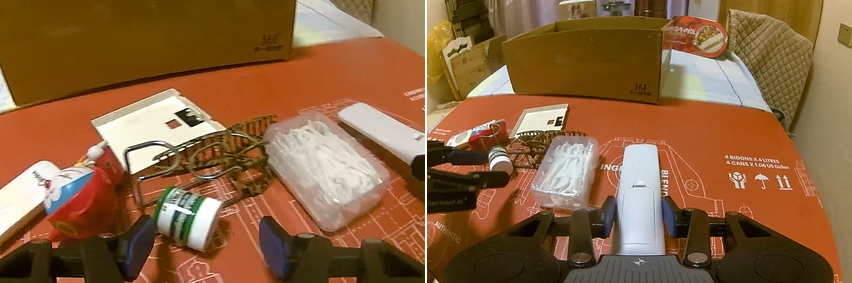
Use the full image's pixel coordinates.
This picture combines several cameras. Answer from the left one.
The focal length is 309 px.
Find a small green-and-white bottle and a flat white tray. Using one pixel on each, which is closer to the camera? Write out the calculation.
Small green-and-white bottle: at (186, 211), depth: about 16.4 cm
Flat white tray: at (151, 124), depth: about 27.1 cm
Depths: 16.4 < 27.1
Closer to the camera: small green-and-white bottle
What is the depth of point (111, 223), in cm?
18.2
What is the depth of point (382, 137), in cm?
21.2
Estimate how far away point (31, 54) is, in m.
0.269
